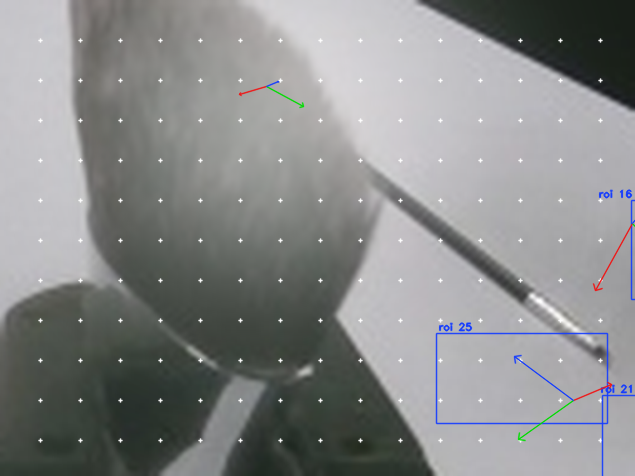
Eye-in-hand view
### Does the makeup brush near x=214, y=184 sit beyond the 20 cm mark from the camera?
nope

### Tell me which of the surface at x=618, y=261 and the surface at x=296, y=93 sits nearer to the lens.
The surface at x=296, y=93 sits closer.

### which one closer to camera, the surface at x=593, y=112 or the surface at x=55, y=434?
The closer one is the surface at x=55, y=434.

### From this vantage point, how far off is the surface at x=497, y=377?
It's 38.8 cm away.

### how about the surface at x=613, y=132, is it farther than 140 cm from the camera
nope

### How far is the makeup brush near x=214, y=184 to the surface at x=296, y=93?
It comes to 0.8 cm.

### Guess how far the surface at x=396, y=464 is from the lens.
Looks like 7.9 cm.

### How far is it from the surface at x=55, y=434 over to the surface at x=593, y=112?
My estimate is 54.1 cm.

